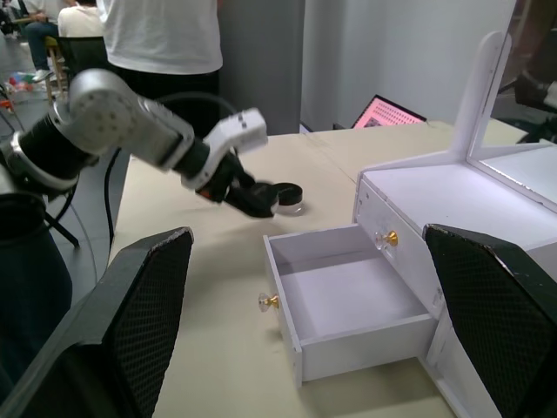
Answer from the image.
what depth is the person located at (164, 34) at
Maybe 96 cm.

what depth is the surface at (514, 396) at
Maybe 7 cm.

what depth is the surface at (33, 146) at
Maybe 31 cm.

